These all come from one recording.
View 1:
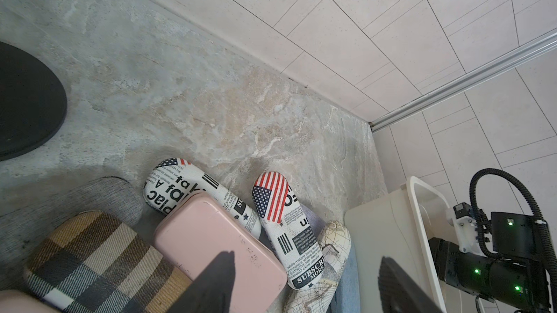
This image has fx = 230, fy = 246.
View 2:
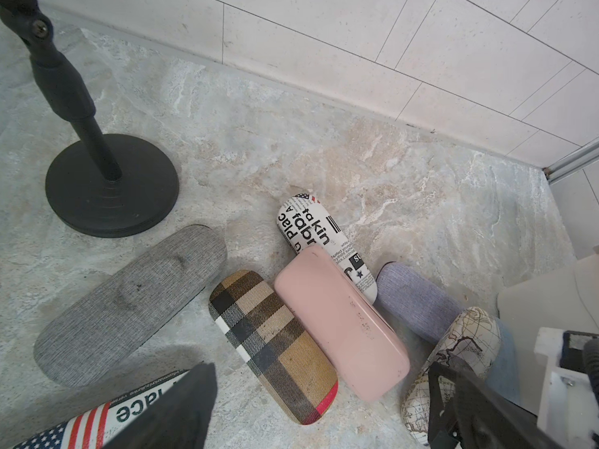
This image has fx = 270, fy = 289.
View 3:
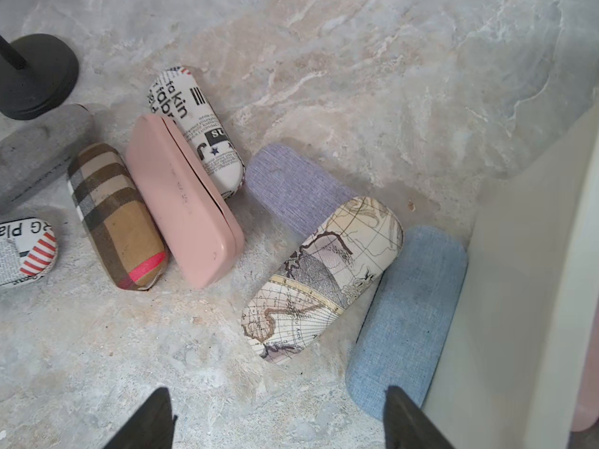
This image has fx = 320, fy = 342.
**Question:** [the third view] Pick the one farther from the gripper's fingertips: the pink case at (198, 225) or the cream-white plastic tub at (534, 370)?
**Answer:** The pink case.

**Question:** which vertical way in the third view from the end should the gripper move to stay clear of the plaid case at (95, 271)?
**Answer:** Up.

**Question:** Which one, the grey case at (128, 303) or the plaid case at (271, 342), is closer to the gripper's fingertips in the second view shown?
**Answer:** The plaid case.

